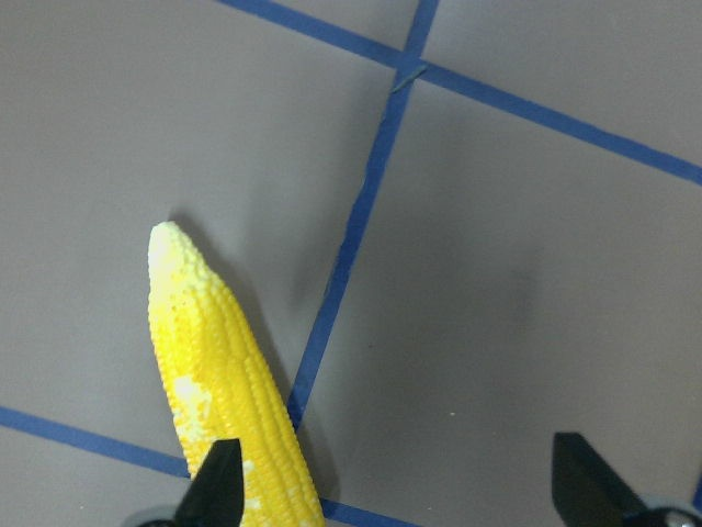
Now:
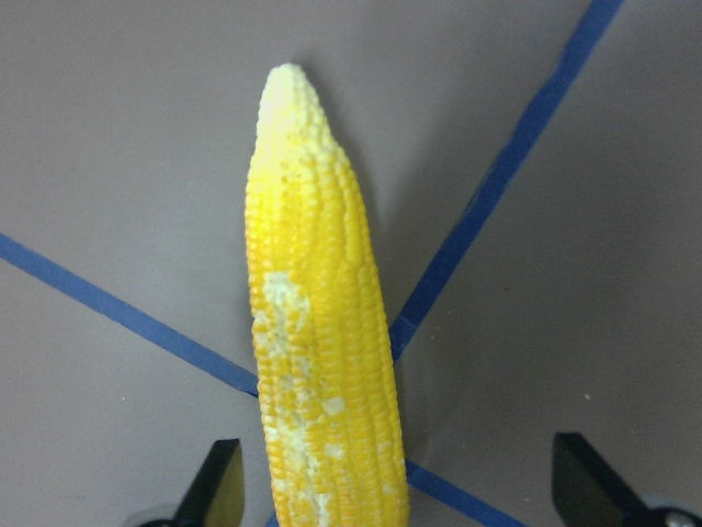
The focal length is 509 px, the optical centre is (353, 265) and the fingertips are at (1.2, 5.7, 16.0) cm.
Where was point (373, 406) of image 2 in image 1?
[277, 460]
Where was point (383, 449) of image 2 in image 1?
[293, 493]
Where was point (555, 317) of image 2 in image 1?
[411, 359]
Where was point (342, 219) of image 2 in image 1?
[224, 326]
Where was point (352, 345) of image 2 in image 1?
[251, 418]
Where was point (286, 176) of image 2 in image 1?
[175, 305]
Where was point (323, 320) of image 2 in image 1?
[223, 404]
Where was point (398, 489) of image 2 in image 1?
[314, 522]
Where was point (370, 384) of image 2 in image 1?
[271, 444]
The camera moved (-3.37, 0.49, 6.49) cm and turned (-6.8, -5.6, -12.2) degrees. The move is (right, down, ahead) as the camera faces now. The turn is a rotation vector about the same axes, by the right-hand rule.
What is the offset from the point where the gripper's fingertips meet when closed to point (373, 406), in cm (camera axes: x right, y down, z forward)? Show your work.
Same point in image 1: (277, 460)
Lens distortion: small
With the camera's turn undone = (277, 460) rotated by (6.8, 5.6, 12.2) degrees = (297, 378)
Parallax in x = 297 - 373 = -76 px
Pixels from centre = 297 - 353 = -56 px
Depth = (focal length * move right - pixels from centre * move ahead) / parallax = (509 * (-3.37) - (-56) * 6.49) / (-76) = (-1715.33 - (-363.44)) / (-76) = -1351.89 / (-76) = 17.8 cm
Right of the camera = (x - centre x) * depth / focal length = (373 - 353) * 17.8 / 509 = 0.7 cm
Down from the camera = (y - centre y) * depth / focal length = (406 - 265) * 17.8 / 509 = 4.9 cm
Offset = (right, down, depth) - fingertips = (0.7, 4.9, 17.8) - (1.2, 5.7, 16.0) = (-0.5, -0.8, 1.8) cm
Would the fingertips close on that exact spot? no
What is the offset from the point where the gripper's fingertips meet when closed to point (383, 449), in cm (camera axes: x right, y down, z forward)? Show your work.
Same point in image 1: (293, 493)
Lens distortion: small
With the camera's turn undone = (293, 493) rotated by (6.8, 5.6, 12.2) degrees = (306, 411)
Parallax in x = 306 - 383 = -77 px
Pixels from centre = 306 - 353 = -47 px
Depth = (focal length * move right - pixels from centre * move ahead) / parallax = (509 * (-3.37) - (-47) * 6.49) / (-77) = (-1715.33 - (-305.03)) / (-77) = -1410.3 / (-77) = 18.3 cm
Right of the camera = (x - centre x) * depth / focal length = (383 - 353) * 18.3 / 509 = 1.1 cm
Down from the camera = (y - centre y) * depth / focal length = (449 - 265) * 18.3 / 509 = 6.6 cm
Offset = (right, down, depth) - fingertips = (1.1, 6.6, 18.3) - (1.2, 5.7, 16.0) = (-0.1, 0.9, 2.3) cm
Would the fingertips close on that exact spot? no
